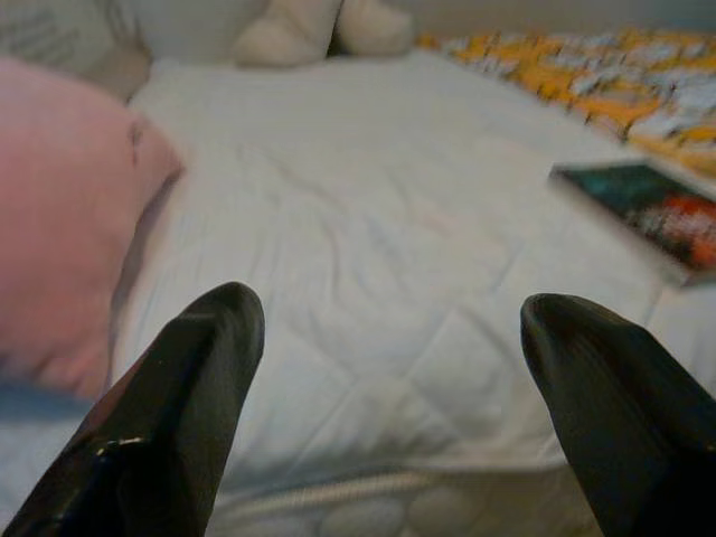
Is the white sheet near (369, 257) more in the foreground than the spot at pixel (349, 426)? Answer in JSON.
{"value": false}
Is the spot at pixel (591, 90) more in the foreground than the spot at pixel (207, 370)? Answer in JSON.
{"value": false}
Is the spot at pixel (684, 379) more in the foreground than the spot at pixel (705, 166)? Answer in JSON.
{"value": true}
